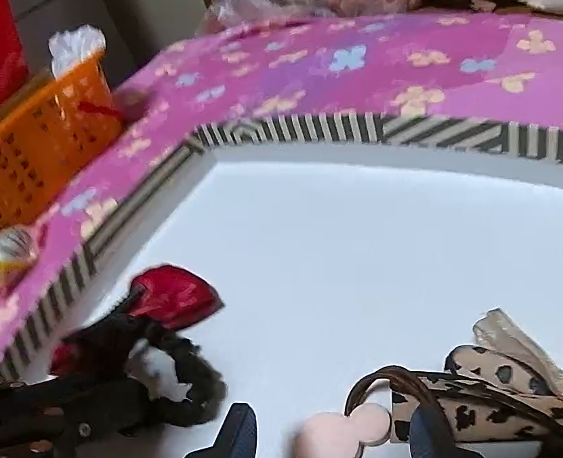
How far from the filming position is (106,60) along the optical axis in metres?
1.214

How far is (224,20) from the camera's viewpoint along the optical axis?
739mm

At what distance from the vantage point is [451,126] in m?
0.204

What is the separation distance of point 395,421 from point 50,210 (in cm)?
44.7

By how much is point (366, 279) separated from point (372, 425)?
2.91 inches

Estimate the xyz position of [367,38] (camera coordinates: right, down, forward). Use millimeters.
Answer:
(102, -249, 492)

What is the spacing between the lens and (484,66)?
336mm

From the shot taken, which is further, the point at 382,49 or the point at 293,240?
the point at 382,49

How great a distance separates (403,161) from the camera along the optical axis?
0.236 meters

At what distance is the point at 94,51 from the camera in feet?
1.471

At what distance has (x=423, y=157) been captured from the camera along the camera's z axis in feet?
0.740

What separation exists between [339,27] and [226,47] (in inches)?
7.68

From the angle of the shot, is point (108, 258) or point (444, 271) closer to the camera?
point (444, 271)

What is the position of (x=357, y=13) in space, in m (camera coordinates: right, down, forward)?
(0.122, -0.394, 0.674)

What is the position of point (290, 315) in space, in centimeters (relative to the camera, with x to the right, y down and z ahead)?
(0.4, 3.9, 18.8)

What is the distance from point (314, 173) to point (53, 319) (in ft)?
0.616

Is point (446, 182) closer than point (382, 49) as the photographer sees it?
Yes

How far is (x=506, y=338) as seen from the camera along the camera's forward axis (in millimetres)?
114

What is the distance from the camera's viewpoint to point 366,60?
418mm

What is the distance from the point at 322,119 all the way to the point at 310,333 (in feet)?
0.443

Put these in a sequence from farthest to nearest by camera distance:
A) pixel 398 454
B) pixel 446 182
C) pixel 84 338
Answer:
1. pixel 446 182
2. pixel 84 338
3. pixel 398 454

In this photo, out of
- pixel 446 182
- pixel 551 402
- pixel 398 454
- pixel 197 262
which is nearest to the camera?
pixel 551 402

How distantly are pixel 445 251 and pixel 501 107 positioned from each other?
0.461 feet
